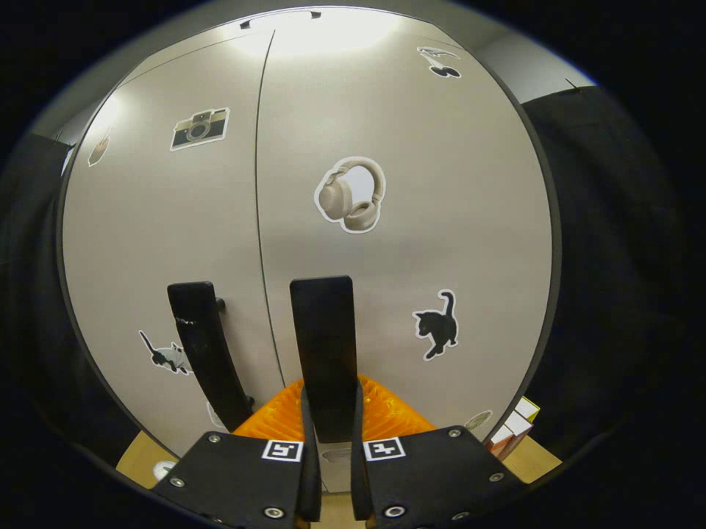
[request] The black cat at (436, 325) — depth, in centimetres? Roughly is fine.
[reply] 17 centimetres.
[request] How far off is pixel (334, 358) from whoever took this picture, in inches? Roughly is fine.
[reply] 5 inches.
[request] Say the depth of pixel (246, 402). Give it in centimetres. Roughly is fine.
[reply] 12 centimetres.
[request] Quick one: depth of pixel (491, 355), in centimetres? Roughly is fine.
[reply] 18 centimetres.
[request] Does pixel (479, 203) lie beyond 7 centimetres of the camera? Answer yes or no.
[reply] Yes.
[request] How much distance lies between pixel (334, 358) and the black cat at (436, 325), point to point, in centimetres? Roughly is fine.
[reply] 9 centimetres.
